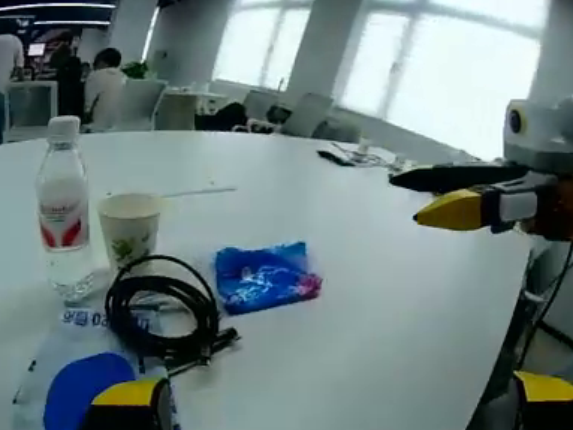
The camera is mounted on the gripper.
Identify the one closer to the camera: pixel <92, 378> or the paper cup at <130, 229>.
pixel <92, 378>
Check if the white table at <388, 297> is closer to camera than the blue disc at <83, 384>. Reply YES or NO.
NO
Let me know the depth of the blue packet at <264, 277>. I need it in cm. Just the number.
36.5
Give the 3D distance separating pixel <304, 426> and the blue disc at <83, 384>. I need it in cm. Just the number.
17.7
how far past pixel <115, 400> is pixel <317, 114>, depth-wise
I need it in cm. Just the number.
209.6
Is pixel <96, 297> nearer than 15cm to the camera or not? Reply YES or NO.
NO
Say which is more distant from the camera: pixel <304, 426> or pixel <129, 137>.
pixel <129, 137>
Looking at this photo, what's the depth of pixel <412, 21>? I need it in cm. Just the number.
230.7
